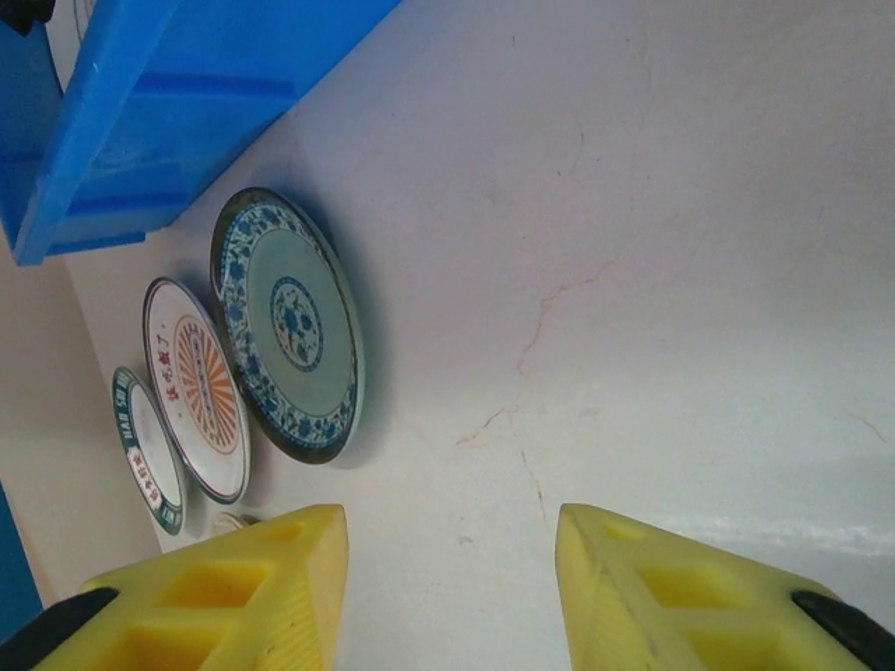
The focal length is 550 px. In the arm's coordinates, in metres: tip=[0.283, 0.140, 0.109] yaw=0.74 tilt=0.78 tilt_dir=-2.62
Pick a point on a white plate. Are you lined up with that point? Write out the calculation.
White plate: at (203, 411)
Spot straight below the gripper: (684, 379)
Gap right in the picture ≈ -0.368 m
Gap up in the picture ≈ -0.135 m
Picture right, in the arm's axes = (cos(yaw), sin(yaw)) = (cos(0.74), sin(0.74)) = (0.738, 0.674)
Picture up, in the arm's axes = (-sin(yaw), cos(yaw)) = (-0.674, 0.738)
Move = gap right × picture right + gap up × picture up = -0.368 × (0.738, 0.674) + (-0.135) × (-0.674, 0.738) = (-0.181, -0.348) m
Goal = tip + move = (0.283, 0.140) + (-0.181, -0.348) = (0.102, -0.208) m
Length of the move = √((-0.181)² + (-0.348)²) = 0.392 m
Lined up (within 0.02 m)? 0.392 ≥ 0.02, so no
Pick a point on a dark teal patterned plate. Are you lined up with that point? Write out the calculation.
Dark teal patterned plate: at (284, 308)
Spot straight below the gripper: (684, 379)
Gap right in the picture ≈ -0.220 m
Gap up in the picture ≈ -0.020 m (measured in the arm's xy plane; from this camera angle, the point appears above the landing spot)
Picture right, in the arm's axes = (cos(yaw), sin(yaw)) = (cos(0.74), sin(0.74)) = (0.738, 0.674)
Picture up, in the arm's axes = (-sin(yaw), cos(yaw)) = (-0.674, 0.738)
Move = gap right × picture right + gap up × picture up = -0.220 × (0.738, 0.674) + (-0.020) × (-0.674, 0.738) = (-0.149, -0.163) m
Goal = tip + move = (0.283, 0.140) + (-0.149, -0.163) = (0.134, -0.023) m
Length of the move = √((-0.149)² + (-0.163)²) = 0.221 m
Lined up (within 0.02 m)? 0.221 ≥ 0.02, so no
